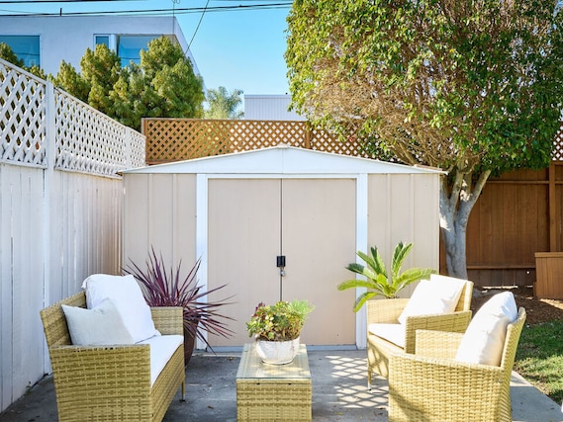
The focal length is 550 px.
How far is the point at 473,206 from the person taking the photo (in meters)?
8.23

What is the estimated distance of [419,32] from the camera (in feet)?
21.6

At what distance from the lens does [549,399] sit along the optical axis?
158 inches

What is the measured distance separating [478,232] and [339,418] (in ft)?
18.3

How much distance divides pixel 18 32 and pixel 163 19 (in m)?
3.69

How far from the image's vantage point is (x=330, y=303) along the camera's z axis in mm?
5678

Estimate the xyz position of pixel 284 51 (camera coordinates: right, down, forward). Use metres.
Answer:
(0.04, -2.35, 8.05)

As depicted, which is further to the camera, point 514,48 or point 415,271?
point 514,48

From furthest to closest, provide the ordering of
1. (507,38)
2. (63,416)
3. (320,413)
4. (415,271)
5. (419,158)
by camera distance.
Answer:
(419,158)
(507,38)
(415,271)
(320,413)
(63,416)

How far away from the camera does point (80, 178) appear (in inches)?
219

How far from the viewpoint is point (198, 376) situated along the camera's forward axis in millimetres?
4794

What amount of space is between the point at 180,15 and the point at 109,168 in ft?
30.4

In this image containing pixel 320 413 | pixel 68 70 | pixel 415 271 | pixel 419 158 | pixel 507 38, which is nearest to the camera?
pixel 320 413

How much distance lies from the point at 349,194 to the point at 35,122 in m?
3.02

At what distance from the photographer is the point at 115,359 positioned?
3.15m

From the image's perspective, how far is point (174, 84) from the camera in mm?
11471

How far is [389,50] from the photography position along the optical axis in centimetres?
644

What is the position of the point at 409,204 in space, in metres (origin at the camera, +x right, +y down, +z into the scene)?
(1.33, -0.07, 5.67)

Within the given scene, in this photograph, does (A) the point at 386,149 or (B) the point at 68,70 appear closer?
(A) the point at 386,149

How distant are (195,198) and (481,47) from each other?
153 inches

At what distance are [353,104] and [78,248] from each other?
3925 mm

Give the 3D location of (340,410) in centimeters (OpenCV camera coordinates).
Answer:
(43, 144, 393)

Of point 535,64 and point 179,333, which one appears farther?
point 535,64
